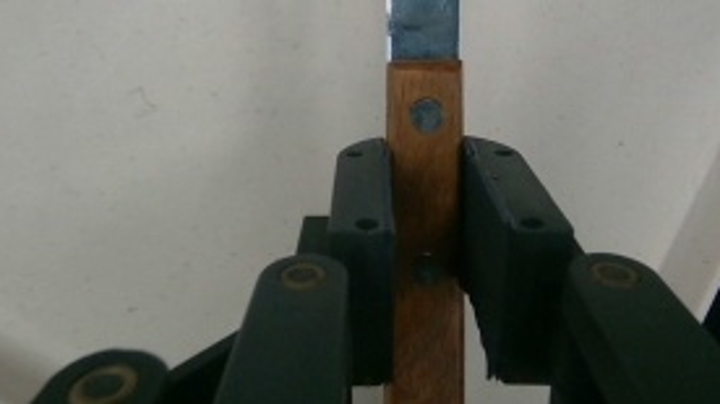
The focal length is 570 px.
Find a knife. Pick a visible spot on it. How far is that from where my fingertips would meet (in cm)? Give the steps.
Where the fingertips would meet: at (426, 183), depth ≈ 11.4 cm
Knife: at (426, 29), depth ≈ 9.3 cm
Ahead = object depth - fingertip depth = 9.3 - 11.4 = -2.1 cm
Right of the fingertips ≈ -0.2 cm
Down from the fingertips ≈ -2.7 cm
Distance = √(ahead² + right² + down²) = √((-2.1)² + (-0.2)² + (-2.7)²) = 3.4 cm
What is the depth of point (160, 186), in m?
0.125
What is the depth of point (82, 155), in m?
0.122
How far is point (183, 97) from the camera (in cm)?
12.7
